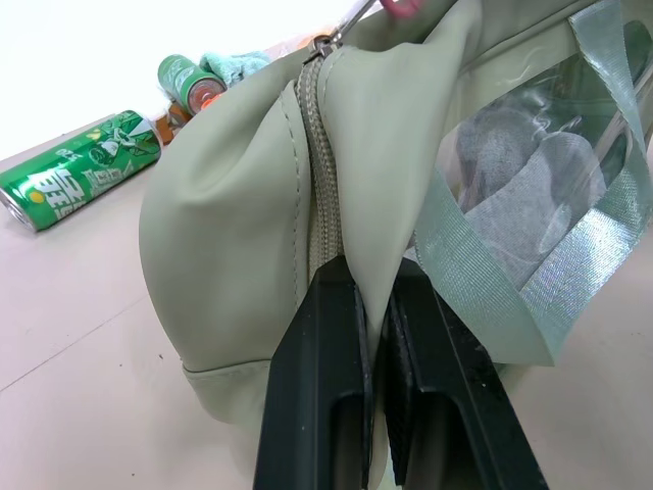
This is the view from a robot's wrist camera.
Q1. what is the distance from camera to point (310, 144) minus the distance to point (403, 456)
[A] 12 mm
[B] 56 mm
[C] 26 mm
[D] 6 mm
A1. [C] 26 mm

Q2. Is it point (415, 333) or point (92, 341) that's closer to the camera?
[A] point (92, 341)
[B] point (415, 333)
A2. [B] point (415, 333)

Q3. Guess how far point (29, 398) is from the lens.
[A] 220 mm
[B] 100 mm
A3. [A] 220 mm

Q4. Check whether the distance from the camera to point (14, 345) exceeds 590 mm.
[A] Yes
[B] No
A4. [B] No

Q5. Along the viewing direction, how far away is point (91, 70)?
[A] 511 mm
[B] 717 mm
A5. [A] 511 mm

Q6. what's the real distance point (92, 341) to point (403, 456)
[A] 472 mm
[B] 240 mm
A6. [B] 240 mm

